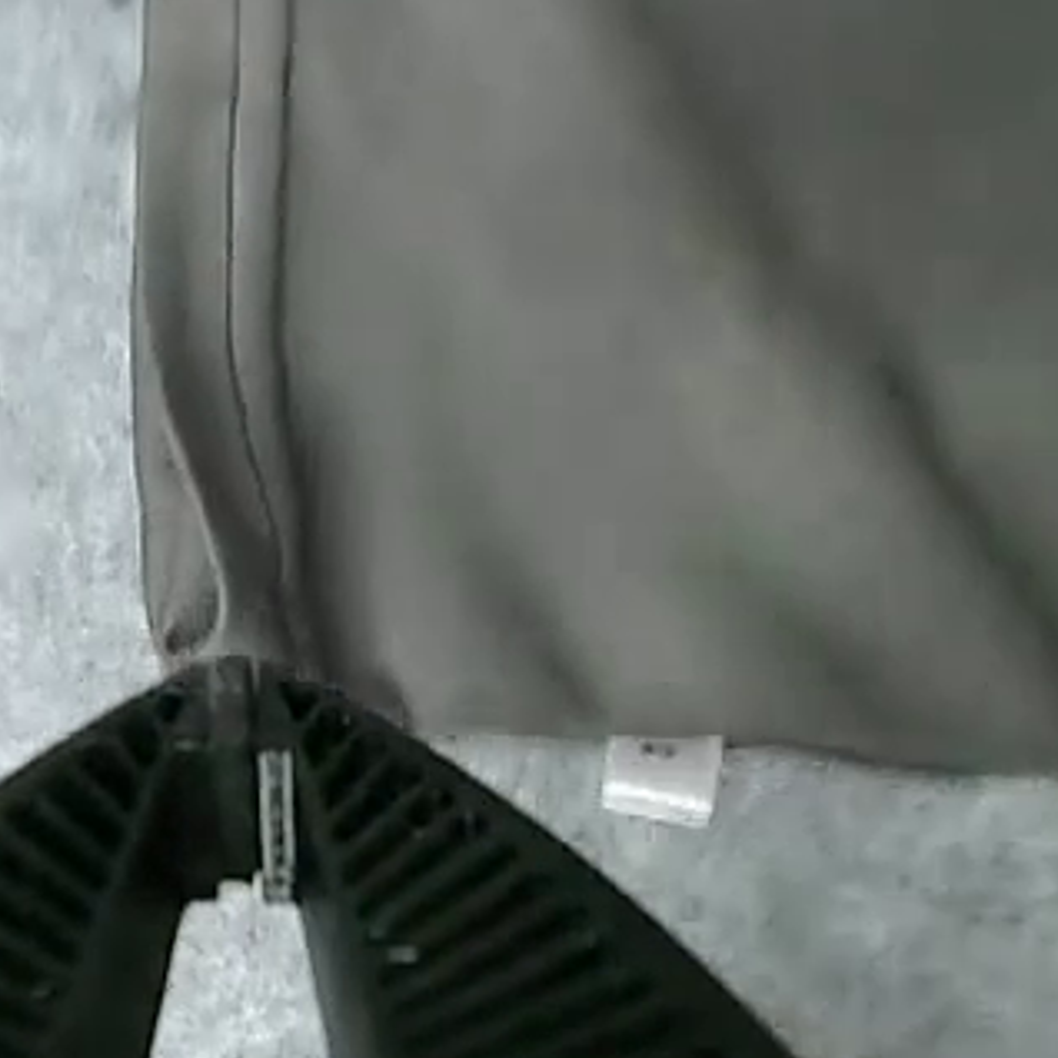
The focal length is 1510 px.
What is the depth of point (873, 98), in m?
0.193
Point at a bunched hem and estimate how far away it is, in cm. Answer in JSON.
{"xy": [201, 620], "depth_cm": 21.0}
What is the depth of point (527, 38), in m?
0.189
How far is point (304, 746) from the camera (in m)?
0.114
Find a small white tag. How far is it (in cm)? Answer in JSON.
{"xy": [657, 780], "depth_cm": 22.2}
